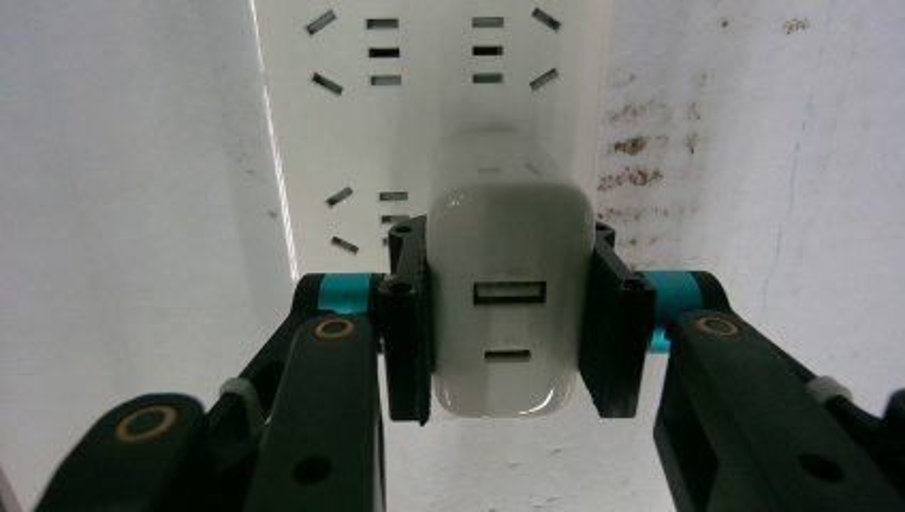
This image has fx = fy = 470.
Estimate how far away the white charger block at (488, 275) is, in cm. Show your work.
Real size: about 3.0 cm
Edges: (432, 275), (585, 275)
Apparent size = 585 - 432 = 153 px
Distance = focal length * real size / apparent size = 470 * 3.0 / 153 = 9.2 cm
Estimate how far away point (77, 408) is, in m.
0.170
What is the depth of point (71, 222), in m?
0.146
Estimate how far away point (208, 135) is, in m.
0.139
